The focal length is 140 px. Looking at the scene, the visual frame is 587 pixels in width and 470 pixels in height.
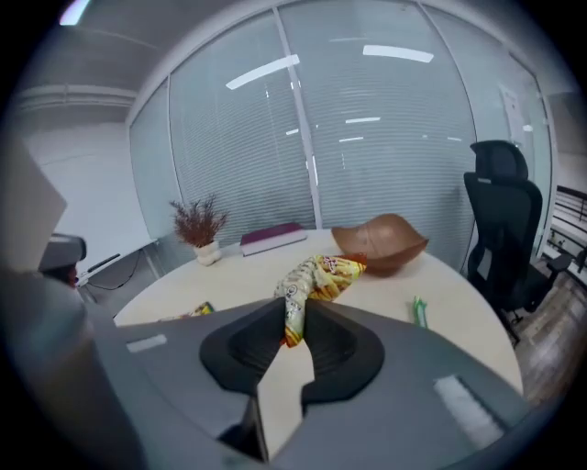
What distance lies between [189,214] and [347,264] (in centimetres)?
55.9

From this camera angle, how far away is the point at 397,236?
350 millimetres

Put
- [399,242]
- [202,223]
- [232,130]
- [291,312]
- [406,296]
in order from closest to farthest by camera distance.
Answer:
[291,312]
[406,296]
[399,242]
[202,223]
[232,130]

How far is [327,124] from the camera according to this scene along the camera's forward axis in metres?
0.59

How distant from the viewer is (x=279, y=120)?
2.091 feet

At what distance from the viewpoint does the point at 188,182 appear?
2.978ft

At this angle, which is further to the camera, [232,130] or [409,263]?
[232,130]

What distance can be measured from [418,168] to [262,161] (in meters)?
0.86

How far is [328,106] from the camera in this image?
0.55 meters

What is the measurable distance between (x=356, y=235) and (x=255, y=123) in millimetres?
811

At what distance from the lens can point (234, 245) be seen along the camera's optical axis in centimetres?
67.6

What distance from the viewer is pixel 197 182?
35.00 inches

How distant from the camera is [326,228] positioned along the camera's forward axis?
783mm

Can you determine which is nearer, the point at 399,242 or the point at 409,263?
the point at 409,263

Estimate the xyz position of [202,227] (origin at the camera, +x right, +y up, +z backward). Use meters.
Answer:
(-0.345, 0.020, -0.456)

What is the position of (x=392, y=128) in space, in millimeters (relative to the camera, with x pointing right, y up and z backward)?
(485, 527, -514)

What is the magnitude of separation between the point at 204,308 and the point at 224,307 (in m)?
0.05

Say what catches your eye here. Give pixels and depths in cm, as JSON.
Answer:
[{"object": "brown wooden bowl", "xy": [381, 242], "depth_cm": 37.4}, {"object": "packet", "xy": [317, 279], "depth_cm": 11.3}]
